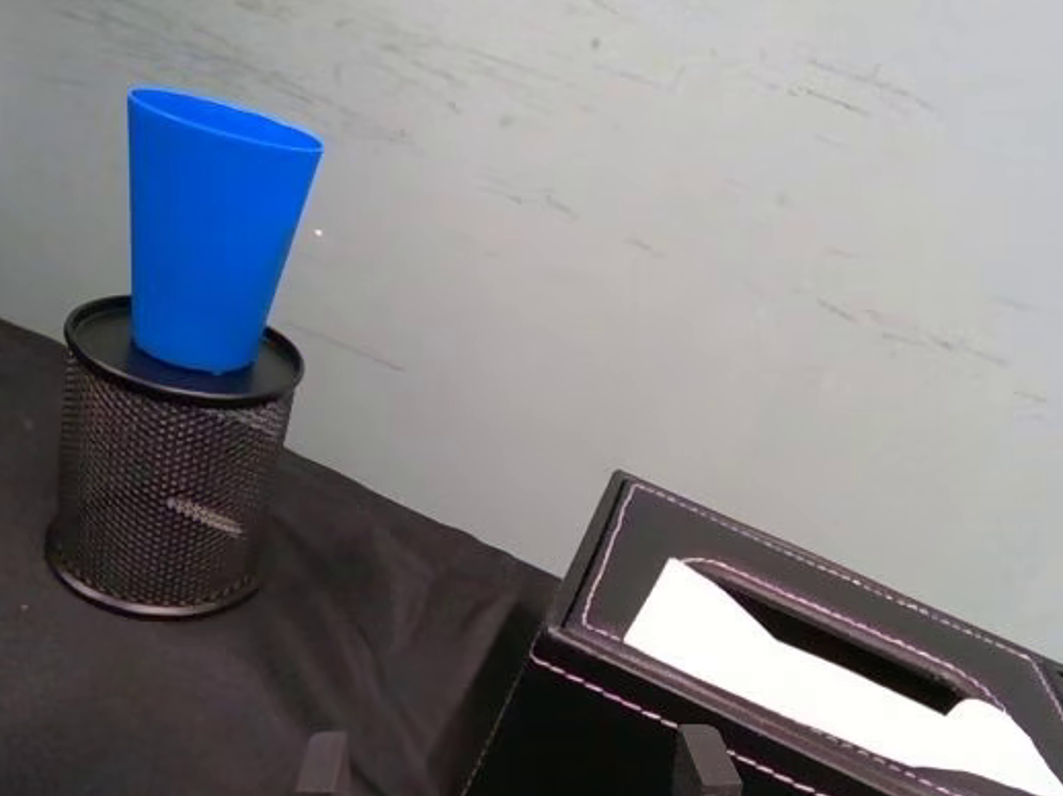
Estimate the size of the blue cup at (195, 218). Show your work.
Real size ≈ 9.5 cm
Edge pixels: (152, 356), (231, 105)
Apparent size = √((231 - 152)² + (356 - 105)²) = 263 px
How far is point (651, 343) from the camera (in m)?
0.662
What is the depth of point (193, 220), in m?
0.252
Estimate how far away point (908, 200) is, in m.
0.570
